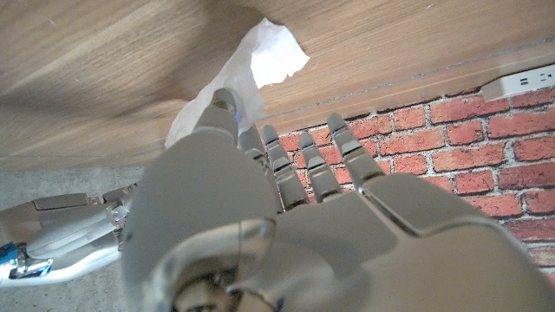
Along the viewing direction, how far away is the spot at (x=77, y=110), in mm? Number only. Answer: 275
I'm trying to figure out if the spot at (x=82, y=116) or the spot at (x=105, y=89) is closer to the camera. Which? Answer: spot at (x=105, y=89)
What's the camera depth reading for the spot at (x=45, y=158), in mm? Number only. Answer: 487
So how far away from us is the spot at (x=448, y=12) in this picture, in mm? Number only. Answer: 206
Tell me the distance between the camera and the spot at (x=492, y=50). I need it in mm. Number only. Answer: 327
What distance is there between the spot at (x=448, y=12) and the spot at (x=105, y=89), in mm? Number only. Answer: 400
